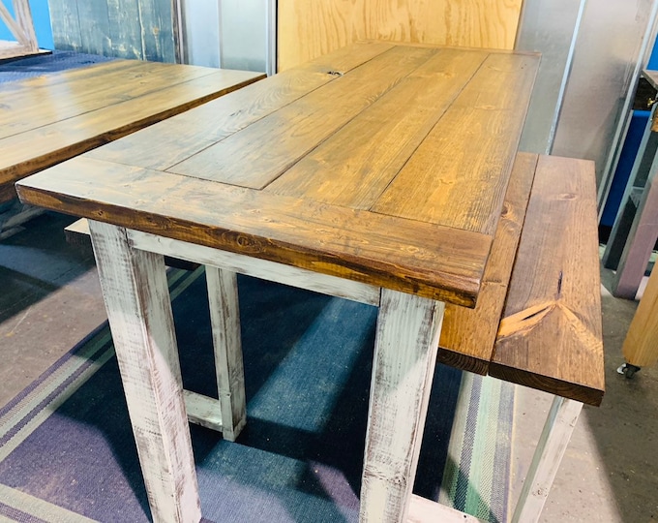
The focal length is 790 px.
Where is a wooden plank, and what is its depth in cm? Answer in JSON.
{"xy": [269, 227], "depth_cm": 127.6}
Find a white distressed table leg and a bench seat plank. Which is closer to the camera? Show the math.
White distressed table leg: at (399, 403), depth ≈ 139.1 cm
Bench seat plank: at (555, 290), depth ≈ 163.7 cm
Compare the depths: 139.1 < 163.7
Answer: white distressed table leg
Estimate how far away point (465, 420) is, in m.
2.268
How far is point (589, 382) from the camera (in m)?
1.387
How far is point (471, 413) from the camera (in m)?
2.306
